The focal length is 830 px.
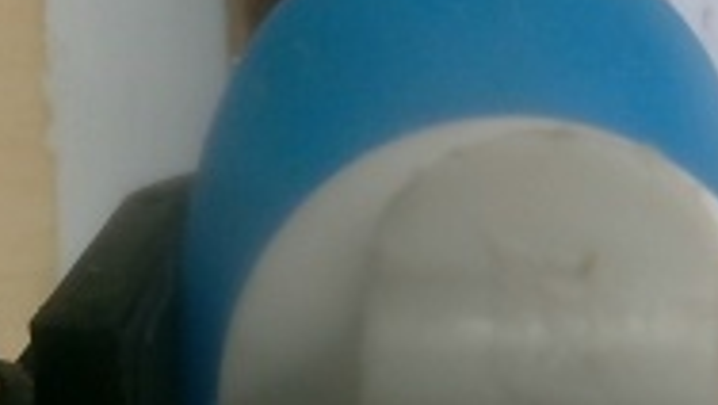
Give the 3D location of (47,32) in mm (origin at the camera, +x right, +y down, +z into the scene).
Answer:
(-143, -78, 378)

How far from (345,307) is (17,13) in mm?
374

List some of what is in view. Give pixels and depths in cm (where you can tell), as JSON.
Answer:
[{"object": "white cap", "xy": [513, 380], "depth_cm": 5.7}, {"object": "blue bottle", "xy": [464, 101]}]

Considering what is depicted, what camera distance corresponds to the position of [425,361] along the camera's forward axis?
0.190 feet

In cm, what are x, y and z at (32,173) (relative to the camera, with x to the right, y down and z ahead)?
(-15.5, -1.4, 39.2)

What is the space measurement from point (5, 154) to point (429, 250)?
0.377 metres

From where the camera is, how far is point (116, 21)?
0.371 m

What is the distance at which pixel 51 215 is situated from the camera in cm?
39.3

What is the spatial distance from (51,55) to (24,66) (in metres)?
0.018

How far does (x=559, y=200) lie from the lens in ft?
0.203

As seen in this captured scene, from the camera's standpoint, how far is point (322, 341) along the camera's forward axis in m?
0.060

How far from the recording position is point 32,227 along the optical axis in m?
0.395

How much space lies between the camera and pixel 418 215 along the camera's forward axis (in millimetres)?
61

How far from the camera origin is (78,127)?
37.9 centimetres
